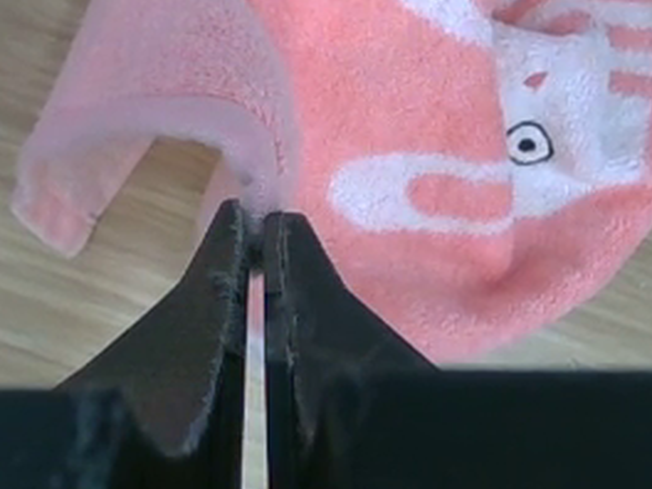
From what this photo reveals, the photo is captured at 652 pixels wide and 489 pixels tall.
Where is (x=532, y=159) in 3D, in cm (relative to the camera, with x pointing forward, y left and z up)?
(35.6, -7.5, 3.1)

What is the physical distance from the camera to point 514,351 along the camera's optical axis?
1.261 feet

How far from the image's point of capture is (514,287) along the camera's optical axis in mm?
356

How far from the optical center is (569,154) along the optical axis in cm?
35.7

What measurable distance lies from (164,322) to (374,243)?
242 millimetres

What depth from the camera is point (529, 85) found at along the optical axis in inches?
13.72

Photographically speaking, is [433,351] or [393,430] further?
[433,351]

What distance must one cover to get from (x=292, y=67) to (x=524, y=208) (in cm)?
10.1

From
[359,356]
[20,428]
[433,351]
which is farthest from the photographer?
[433,351]

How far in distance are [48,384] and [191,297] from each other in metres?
0.256

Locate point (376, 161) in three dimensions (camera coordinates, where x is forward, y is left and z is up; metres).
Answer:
(0.336, -0.017, 0.029)

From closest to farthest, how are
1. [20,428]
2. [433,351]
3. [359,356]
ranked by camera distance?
[20,428] → [359,356] → [433,351]

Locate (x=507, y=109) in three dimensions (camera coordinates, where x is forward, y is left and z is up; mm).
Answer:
(348, -65, 49)

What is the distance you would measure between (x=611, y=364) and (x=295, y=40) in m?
0.181

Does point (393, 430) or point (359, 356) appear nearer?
point (393, 430)

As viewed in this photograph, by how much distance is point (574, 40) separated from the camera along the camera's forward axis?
0.348m

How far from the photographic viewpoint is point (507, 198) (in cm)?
35.0

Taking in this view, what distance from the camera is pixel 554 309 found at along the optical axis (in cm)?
35.9

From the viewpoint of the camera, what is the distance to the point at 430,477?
3.4cm

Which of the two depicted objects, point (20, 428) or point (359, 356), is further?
point (359, 356)

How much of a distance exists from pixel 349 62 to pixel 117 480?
29.8 cm

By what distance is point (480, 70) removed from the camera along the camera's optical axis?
0.334 metres

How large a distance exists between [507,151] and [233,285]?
0.250m
